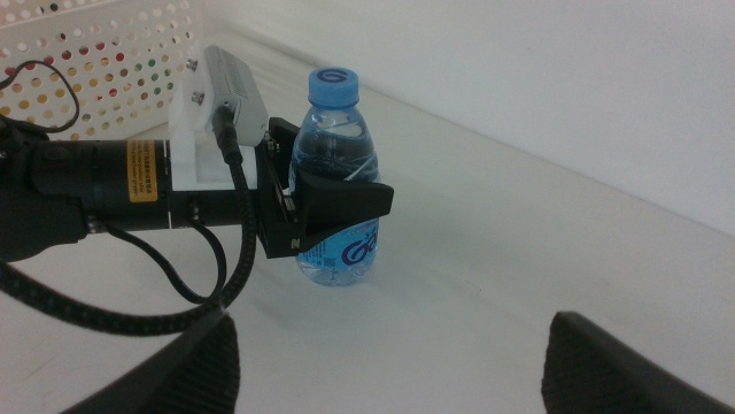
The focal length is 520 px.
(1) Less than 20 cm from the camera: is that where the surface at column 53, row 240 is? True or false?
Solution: False
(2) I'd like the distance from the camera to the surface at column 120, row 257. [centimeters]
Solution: 42.5 cm
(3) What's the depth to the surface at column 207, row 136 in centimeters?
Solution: 28.6 cm
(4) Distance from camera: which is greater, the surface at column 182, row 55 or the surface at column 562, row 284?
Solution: The surface at column 182, row 55
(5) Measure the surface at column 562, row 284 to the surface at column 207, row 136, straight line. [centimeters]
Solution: 29.8 cm
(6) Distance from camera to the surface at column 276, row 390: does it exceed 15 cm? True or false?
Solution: True
